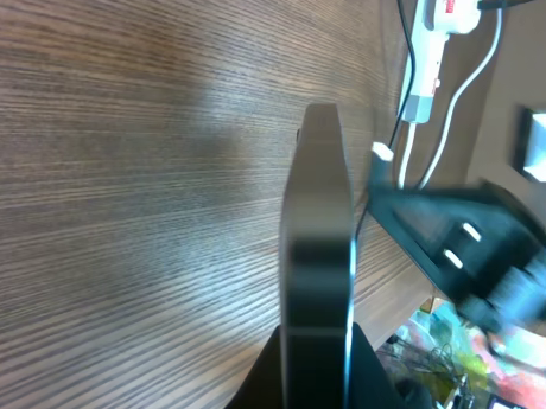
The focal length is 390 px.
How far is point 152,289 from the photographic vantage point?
250 mm

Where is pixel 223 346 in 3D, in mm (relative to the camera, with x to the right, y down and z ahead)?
(-39, 117, 320)

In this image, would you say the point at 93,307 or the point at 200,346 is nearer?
the point at 93,307

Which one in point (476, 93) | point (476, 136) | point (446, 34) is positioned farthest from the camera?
point (476, 136)

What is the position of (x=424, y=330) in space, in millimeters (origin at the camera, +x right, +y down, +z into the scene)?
(936, 779, 2273)

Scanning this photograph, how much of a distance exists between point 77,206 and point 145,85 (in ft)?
0.230

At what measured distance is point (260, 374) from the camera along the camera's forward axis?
6.7 centimetres

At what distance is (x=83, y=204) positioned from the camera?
0.666 feet

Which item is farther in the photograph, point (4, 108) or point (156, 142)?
point (156, 142)

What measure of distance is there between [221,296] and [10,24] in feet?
0.680

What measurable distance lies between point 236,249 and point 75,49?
0.168 metres

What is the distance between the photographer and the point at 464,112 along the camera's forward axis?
65.6cm

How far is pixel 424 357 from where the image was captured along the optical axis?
2.201 m

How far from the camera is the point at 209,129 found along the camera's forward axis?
9.74 inches

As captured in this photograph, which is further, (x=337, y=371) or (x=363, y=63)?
(x=363, y=63)

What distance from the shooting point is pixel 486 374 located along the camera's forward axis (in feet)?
7.183

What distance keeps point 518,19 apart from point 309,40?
0.645m

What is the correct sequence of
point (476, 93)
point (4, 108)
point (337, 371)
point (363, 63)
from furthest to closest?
1. point (476, 93)
2. point (363, 63)
3. point (4, 108)
4. point (337, 371)

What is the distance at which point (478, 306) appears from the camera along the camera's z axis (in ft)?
0.700

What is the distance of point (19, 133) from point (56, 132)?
0.014 meters

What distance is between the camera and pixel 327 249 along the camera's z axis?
0.058m

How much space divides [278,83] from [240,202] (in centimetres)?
9.1

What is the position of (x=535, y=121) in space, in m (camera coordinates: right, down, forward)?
(0.151, -0.048, 0.204)
